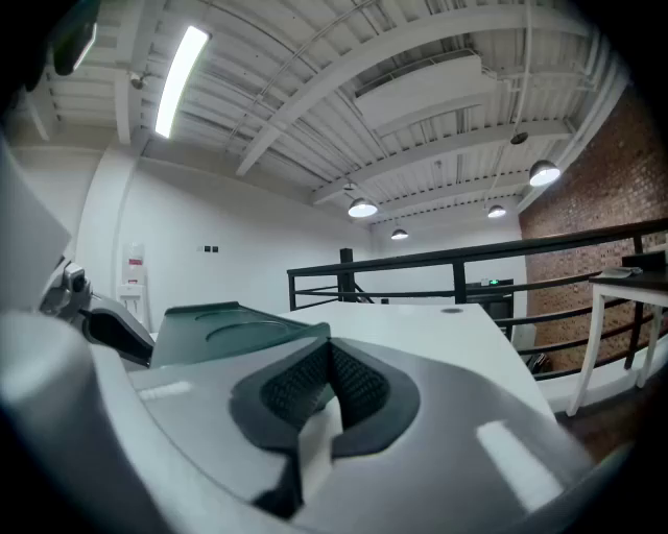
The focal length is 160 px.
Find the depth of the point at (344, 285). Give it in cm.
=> It's roughly 226.0 cm from the lens.
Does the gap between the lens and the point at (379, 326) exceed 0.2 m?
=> Yes
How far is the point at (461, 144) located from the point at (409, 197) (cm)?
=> Best guess: 203.6 cm.
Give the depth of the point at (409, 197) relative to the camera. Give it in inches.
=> 143.6 in or so.
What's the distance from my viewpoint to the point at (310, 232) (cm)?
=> I'd estimate 338.4 cm.
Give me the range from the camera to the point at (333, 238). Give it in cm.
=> About 391.1 cm.
